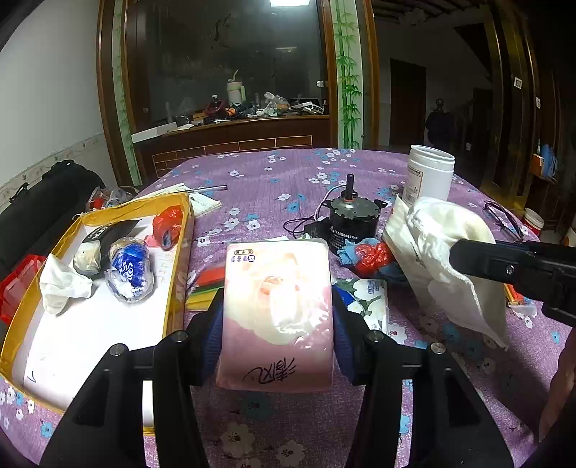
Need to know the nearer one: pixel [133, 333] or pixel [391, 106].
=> Pixel [133, 333] is nearer.
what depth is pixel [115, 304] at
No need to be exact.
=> Depth: 7 inches.
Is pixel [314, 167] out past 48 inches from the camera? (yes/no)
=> No
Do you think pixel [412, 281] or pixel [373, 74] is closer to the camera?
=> Pixel [412, 281], it seems.
